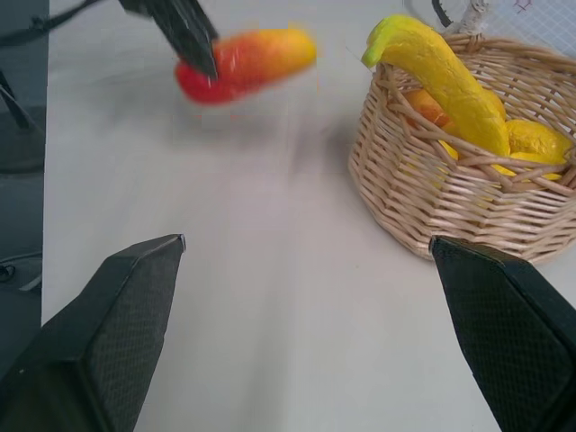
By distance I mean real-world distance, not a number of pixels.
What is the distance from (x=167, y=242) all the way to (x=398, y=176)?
20.7 centimetres

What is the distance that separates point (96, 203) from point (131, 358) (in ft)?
0.830

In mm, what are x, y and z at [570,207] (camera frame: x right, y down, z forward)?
(184, -4, 225)

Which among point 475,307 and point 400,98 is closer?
point 475,307

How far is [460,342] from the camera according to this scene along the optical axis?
0.280 feet

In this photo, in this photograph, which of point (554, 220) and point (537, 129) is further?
point (537, 129)

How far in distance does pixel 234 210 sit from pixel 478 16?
284mm

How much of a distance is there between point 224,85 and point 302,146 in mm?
117

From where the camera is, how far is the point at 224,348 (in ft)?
0.729

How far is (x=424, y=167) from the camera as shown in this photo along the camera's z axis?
0.790ft

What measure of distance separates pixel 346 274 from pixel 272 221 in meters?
0.072

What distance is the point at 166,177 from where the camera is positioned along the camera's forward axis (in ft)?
1.015

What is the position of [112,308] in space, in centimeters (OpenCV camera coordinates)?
(-2.9, 1.6, 6.1)

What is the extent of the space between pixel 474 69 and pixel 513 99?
1.92 inches

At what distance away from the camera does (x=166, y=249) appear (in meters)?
0.088

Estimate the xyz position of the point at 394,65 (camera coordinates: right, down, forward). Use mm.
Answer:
(84, -110, 263)

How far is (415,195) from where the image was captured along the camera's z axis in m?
0.258

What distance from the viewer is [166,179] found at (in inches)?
12.13

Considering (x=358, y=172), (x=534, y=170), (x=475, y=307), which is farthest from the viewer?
(x=358, y=172)

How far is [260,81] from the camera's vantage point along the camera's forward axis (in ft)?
0.849

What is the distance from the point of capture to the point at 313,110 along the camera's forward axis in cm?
39.5

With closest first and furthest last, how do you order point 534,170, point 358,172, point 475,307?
1. point 475,307
2. point 534,170
3. point 358,172

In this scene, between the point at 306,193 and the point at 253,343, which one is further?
the point at 306,193
